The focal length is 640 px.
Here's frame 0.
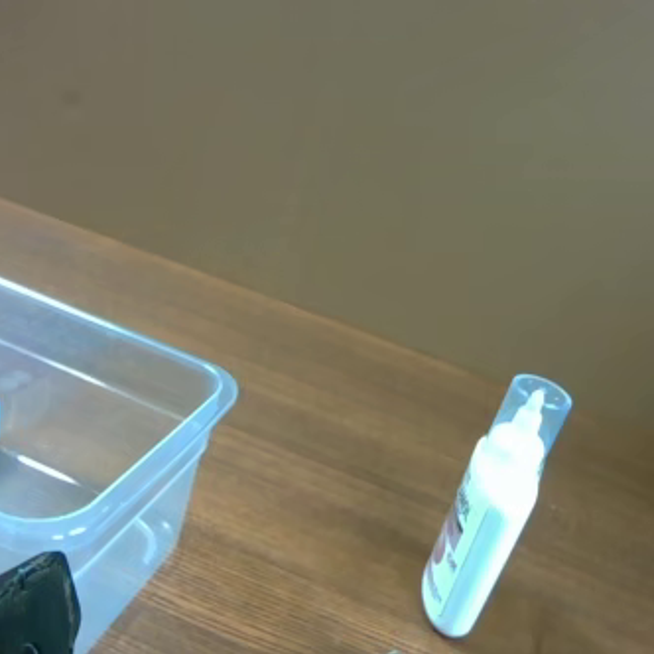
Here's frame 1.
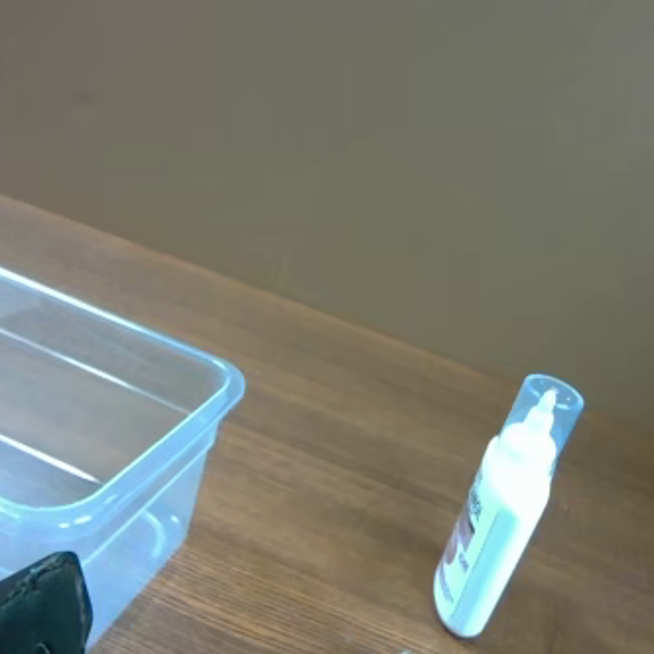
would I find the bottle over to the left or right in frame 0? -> Right.
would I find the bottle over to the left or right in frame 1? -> Right.
